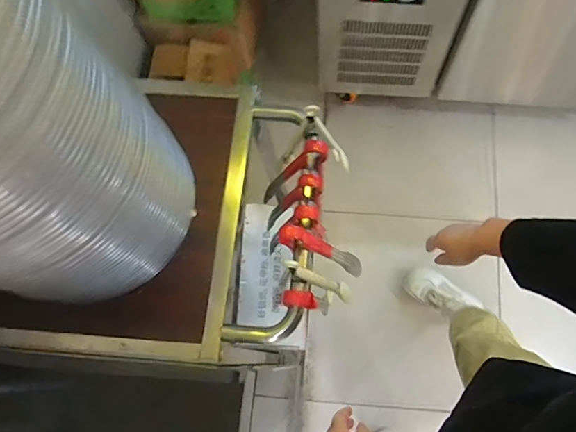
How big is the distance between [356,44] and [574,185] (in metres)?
0.912

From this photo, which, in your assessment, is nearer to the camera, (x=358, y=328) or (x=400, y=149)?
(x=358, y=328)

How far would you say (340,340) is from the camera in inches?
49.45

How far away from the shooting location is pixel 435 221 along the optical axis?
129.6 cm

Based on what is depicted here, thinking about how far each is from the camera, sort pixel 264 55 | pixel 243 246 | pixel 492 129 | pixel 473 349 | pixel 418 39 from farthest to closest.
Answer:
pixel 264 55
pixel 492 129
pixel 418 39
pixel 243 246
pixel 473 349

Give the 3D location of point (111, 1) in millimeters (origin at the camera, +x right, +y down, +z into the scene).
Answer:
(-438, -534, 1141)

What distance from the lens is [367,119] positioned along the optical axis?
150.8 cm

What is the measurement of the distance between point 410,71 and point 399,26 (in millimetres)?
180

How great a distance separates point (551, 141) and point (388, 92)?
1.949 ft

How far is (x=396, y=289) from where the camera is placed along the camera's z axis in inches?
49.22

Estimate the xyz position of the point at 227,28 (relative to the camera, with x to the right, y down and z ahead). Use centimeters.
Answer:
(-16.0, -50.5, 120.0)

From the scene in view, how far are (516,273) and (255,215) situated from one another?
646 mm

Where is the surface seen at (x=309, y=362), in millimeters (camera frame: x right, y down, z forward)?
(65, 441, 1228)

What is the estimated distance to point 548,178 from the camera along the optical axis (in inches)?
55.46

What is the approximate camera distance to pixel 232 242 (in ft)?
2.021

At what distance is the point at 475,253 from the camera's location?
584 millimetres

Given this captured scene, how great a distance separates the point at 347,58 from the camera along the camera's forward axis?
4.001 ft

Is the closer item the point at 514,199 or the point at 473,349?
the point at 473,349

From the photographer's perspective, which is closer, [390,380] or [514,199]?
[390,380]

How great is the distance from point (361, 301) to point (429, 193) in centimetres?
53.0

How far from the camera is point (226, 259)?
1.988ft

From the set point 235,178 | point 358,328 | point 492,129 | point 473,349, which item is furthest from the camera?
point 492,129

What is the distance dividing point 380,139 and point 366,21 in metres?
0.502
